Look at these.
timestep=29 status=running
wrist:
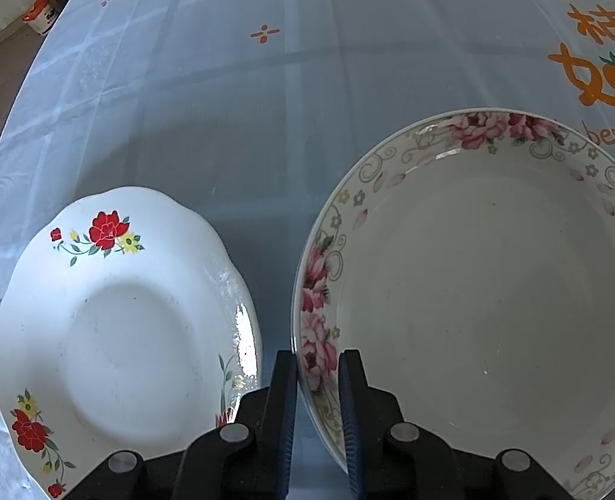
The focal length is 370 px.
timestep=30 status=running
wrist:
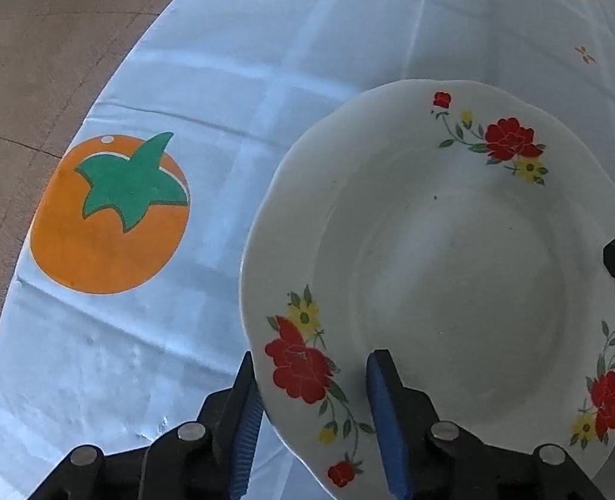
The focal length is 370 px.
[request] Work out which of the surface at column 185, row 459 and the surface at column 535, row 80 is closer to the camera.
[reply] the surface at column 185, row 459
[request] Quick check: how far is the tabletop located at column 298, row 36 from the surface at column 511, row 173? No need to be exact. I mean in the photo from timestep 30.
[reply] approx. 0.13 m
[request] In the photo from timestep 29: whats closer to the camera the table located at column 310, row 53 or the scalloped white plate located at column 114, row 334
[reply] the scalloped white plate
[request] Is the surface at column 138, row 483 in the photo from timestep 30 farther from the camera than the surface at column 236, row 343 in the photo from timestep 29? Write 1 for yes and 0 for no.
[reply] 0
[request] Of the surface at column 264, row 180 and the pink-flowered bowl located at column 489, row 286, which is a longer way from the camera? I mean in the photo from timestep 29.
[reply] the surface at column 264, row 180
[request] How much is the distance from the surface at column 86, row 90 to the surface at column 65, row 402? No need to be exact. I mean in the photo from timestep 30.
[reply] approx. 1.45 m
